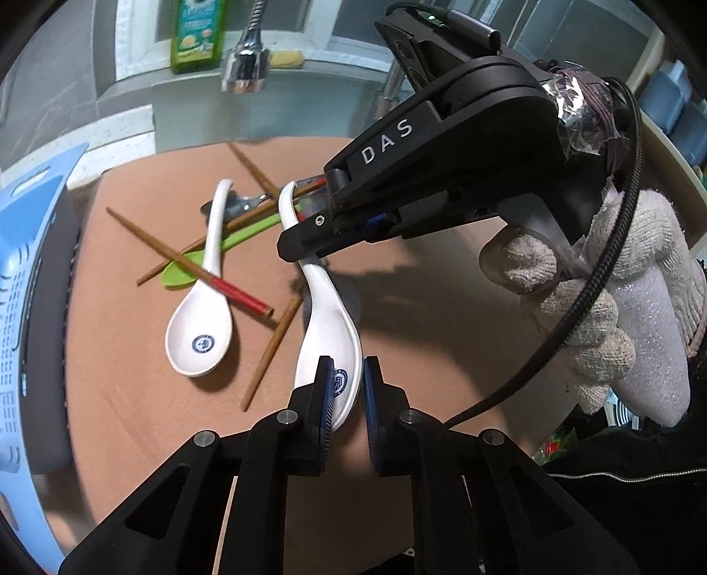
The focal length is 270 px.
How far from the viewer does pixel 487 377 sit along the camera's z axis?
212 mm

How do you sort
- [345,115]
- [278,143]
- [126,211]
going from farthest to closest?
[345,115] → [278,143] → [126,211]

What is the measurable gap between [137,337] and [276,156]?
0.776ft

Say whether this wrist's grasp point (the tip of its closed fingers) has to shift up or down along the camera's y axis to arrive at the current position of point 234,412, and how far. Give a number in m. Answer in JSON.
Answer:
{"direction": "down", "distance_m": 0.040}

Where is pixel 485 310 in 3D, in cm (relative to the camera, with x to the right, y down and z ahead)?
(13.6, 1.7, 25.0)

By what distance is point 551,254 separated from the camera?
83 millimetres

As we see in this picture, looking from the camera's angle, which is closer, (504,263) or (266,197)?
(504,263)

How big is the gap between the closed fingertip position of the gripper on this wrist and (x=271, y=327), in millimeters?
78

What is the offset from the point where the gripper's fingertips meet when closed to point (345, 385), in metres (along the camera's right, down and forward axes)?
(-0.002, 0.011, 0.002)

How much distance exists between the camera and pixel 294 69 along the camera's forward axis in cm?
33.2

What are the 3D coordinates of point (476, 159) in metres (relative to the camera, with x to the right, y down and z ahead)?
(0.039, -0.041, 0.070)

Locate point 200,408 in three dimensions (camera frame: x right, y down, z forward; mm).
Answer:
(-95, 73, 145)

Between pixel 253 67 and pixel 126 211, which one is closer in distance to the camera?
pixel 253 67

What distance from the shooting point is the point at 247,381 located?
0.163 metres

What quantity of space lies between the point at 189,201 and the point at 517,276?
26.6 centimetres

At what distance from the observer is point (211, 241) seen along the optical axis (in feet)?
0.605

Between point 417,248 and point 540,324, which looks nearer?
point 540,324

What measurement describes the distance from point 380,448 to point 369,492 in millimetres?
116

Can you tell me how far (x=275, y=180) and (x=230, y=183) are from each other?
0.188 ft

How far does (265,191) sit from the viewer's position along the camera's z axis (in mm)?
242

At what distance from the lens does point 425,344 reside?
21.1 centimetres

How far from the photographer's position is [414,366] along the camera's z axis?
0.652 ft

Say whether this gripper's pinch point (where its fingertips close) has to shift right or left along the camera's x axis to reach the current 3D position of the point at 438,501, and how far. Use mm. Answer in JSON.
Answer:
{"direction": "right", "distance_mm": 20}

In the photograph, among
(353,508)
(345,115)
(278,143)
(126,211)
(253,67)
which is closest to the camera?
(353,508)

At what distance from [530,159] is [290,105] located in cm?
34.9

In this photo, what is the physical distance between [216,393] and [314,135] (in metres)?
0.366

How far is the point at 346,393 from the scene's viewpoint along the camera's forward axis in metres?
0.130
